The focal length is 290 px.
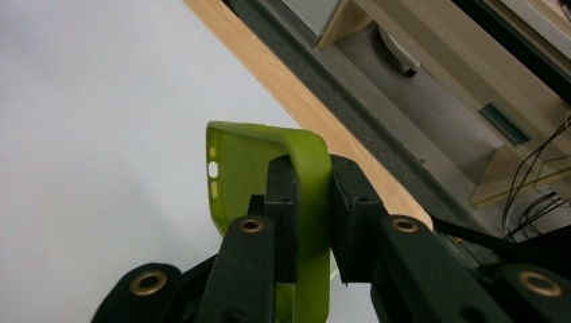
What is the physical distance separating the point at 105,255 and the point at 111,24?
34.9 cm

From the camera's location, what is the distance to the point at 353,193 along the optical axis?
0.08 meters

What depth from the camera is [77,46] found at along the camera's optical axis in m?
0.41

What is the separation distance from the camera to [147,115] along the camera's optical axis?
39.8cm

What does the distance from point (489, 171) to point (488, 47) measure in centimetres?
75.8

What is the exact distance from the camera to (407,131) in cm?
156.9

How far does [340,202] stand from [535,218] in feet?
5.49

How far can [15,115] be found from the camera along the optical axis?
33.8 centimetres

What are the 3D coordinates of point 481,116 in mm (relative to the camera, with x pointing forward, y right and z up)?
(1261, 852, 194)

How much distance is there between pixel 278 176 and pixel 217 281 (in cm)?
4.1

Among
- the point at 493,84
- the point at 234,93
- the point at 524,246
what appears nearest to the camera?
the point at 234,93

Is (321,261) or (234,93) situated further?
(234,93)

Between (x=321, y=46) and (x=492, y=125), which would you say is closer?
(x=492, y=125)

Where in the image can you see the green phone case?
(232, 171)

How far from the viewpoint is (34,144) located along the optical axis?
33.0 centimetres

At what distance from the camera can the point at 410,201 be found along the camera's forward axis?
521 millimetres

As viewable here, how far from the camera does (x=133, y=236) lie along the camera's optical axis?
322 millimetres

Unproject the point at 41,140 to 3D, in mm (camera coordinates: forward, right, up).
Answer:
(334, -281, 24)
